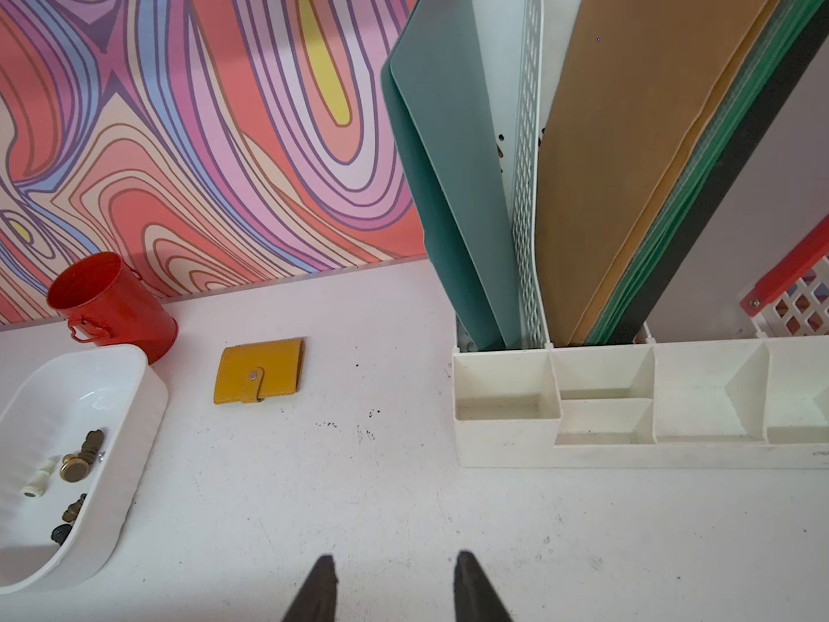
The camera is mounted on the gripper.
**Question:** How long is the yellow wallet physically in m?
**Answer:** approx. 0.108 m

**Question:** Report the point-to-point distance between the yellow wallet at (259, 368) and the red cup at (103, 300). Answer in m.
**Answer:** approx. 0.197 m

